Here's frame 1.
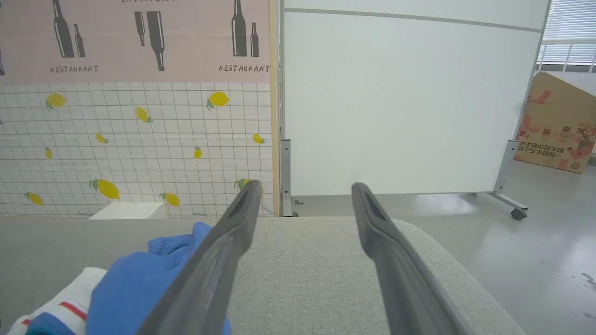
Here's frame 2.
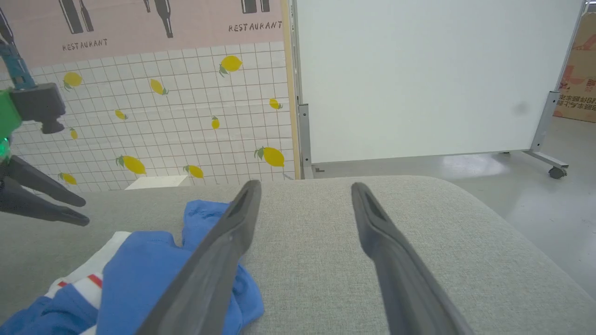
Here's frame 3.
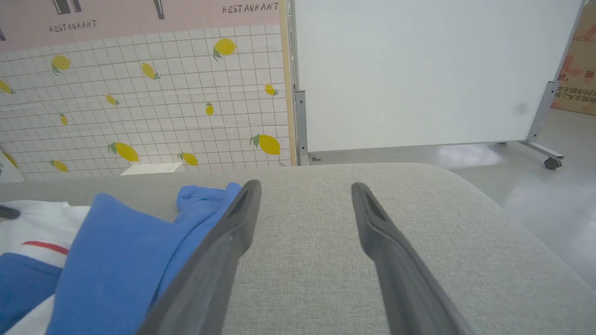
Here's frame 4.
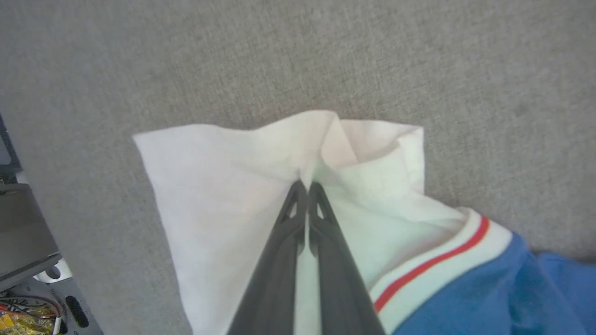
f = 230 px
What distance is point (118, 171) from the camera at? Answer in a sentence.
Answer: The depth is 10.4cm.
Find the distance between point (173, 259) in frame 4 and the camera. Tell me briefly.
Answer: Depth: 11.0cm.
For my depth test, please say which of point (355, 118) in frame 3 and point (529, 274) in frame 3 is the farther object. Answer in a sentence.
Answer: Point (355, 118) in frame 3 is farther.
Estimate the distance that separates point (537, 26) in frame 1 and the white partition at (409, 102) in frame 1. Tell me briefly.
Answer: Around 66.3cm.
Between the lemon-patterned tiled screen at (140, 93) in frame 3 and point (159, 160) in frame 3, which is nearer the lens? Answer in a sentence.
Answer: The lemon-patterned tiled screen at (140, 93) in frame 3 is in front.
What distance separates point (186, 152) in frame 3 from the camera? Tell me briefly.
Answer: 93.5cm or so.
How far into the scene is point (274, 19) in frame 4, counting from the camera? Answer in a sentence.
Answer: It's about 8.3cm away.
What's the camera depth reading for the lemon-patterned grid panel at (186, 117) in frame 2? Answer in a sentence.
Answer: It's roughly 86.4cm from the lens.
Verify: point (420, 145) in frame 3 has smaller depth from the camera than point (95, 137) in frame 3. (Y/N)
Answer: N.
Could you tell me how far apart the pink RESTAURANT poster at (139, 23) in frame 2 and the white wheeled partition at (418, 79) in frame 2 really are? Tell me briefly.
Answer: Straight line: 106.8cm.
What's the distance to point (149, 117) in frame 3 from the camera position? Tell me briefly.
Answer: 86.6cm or so.
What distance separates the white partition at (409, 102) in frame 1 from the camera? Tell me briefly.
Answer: 104.6cm from the camera.
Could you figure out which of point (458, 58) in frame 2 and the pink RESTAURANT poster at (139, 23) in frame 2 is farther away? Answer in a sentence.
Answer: The more distant is point (458, 58) in frame 2.
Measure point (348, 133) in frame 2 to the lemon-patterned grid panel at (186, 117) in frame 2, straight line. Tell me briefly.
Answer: Best guess: 69.7cm.
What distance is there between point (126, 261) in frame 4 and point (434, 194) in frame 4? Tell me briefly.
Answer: Just about 14.3cm.
